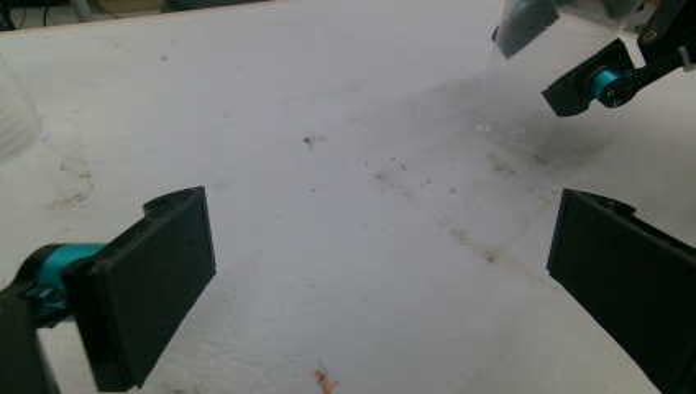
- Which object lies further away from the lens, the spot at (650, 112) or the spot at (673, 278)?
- the spot at (650, 112)
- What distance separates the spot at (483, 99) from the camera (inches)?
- approx. 11.1 inches
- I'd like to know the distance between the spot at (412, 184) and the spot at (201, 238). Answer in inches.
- approx. 5.1 inches
